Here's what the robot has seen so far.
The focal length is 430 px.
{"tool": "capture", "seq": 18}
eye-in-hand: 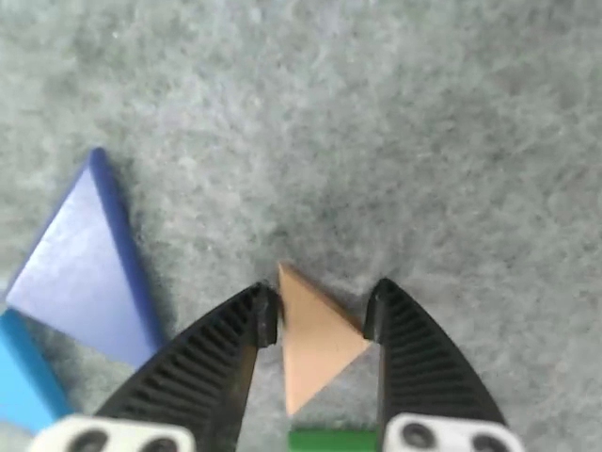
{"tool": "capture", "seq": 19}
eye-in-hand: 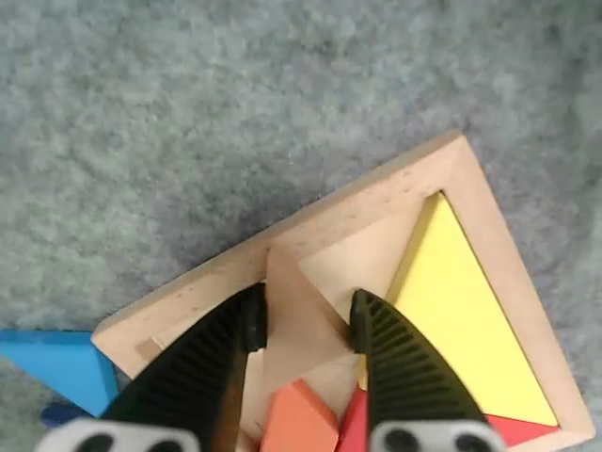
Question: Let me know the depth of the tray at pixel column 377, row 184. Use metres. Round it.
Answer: 0.12 meters.

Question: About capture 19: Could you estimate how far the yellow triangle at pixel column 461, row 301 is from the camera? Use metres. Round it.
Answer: 0.14 meters.

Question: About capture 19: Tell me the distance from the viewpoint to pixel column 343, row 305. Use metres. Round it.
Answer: 0.15 meters.

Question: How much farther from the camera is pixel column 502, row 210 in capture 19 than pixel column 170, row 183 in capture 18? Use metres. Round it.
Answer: 0.03 meters.

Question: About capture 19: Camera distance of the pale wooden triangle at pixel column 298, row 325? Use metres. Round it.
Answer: 0.12 meters.

